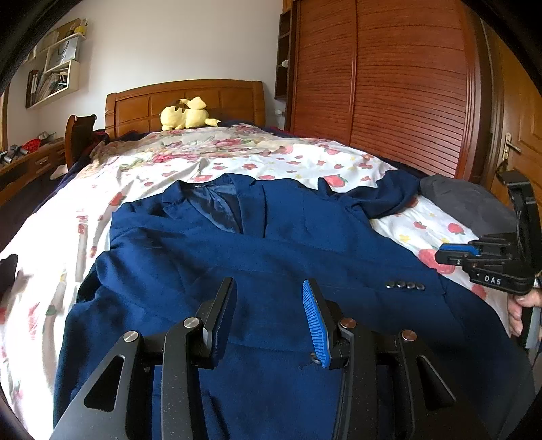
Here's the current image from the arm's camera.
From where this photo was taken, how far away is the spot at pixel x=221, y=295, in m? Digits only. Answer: 0.093
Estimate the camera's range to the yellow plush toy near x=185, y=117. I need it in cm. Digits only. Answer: 141.0
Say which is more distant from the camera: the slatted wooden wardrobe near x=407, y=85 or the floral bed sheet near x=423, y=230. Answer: slatted wooden wardrobe
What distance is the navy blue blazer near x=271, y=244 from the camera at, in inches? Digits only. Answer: 10.6
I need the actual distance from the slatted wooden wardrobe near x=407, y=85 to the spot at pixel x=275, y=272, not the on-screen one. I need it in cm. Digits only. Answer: 96.3
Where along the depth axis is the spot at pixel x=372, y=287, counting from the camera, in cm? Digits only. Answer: 21.0
